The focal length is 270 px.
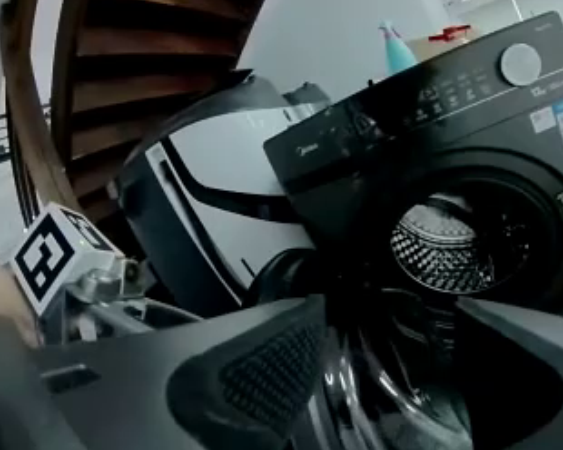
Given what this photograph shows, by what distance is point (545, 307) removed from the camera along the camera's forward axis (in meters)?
0.421

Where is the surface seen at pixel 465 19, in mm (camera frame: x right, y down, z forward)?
(3577, -4304, 3763)

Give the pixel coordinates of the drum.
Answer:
(444, 244)

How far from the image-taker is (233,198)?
828 mm

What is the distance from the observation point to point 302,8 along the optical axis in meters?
1.544

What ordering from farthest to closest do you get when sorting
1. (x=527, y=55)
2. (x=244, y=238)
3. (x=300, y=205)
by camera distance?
(x=244, y=238) → (x=300, y=205) → (x=527, y=55)

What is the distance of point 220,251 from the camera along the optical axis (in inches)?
35.34

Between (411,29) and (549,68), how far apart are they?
158.3 centimetres

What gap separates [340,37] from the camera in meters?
1.539

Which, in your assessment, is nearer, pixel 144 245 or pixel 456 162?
pixel 456 162

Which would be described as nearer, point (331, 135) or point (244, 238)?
point (331, 135)

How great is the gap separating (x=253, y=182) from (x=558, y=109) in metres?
0.748

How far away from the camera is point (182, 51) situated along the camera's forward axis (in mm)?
1515

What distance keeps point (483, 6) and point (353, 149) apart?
6.597 metres

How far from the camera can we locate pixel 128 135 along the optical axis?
167.4cm

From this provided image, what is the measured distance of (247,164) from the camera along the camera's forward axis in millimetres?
801

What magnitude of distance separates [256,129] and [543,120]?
72.6cm

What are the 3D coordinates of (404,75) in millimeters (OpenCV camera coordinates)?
(176, -228, 346)
